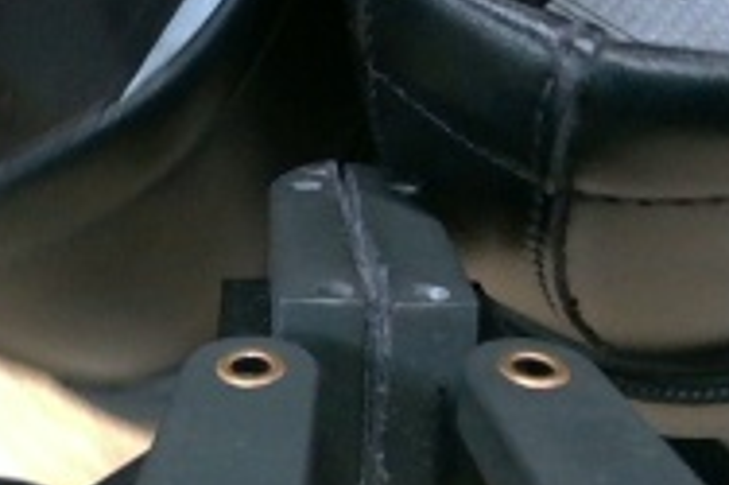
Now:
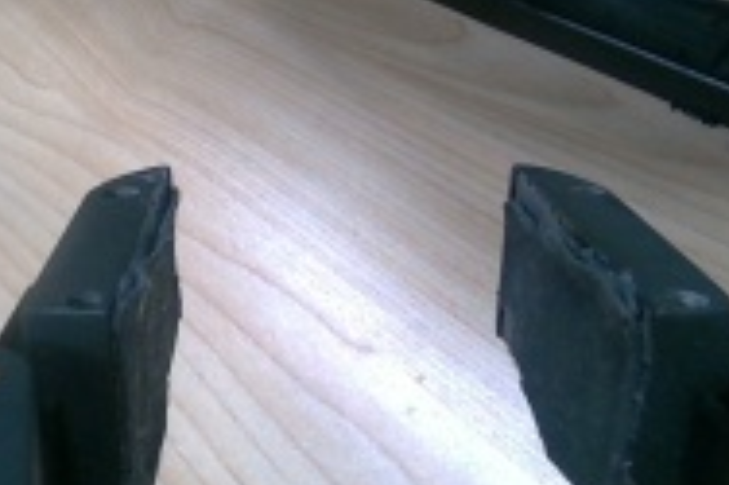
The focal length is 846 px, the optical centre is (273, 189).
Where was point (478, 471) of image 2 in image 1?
out of view
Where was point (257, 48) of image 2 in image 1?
hidden
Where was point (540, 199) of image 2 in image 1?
on the gripper
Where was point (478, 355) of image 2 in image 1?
out of view
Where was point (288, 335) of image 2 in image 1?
out of view
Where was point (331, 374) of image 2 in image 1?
out of view
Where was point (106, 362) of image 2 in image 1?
on the gripper
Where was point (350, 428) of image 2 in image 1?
out of view
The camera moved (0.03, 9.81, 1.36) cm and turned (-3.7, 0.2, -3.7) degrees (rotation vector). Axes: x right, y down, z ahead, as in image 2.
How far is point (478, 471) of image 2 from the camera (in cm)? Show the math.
Same point in image 1: out of view, so can't triangulate
Depth ≈ 18.0 cm
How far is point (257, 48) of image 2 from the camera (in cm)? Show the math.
Same point in image 1: hidden, so can't triangulate
Depth ≈ 27.7 cm
